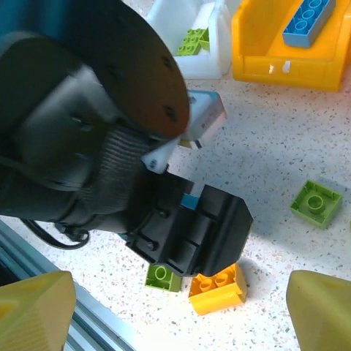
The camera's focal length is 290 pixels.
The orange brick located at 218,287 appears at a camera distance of 0.247 m.
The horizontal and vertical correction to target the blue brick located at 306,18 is 0.148 m to the right and 0.094 m up.
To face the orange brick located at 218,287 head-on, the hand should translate 0.035 m to the right and 0.122 m down.
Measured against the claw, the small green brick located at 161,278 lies left.
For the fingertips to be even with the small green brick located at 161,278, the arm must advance 0.152 m.
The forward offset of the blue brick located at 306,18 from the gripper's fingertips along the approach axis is 0.308 m.
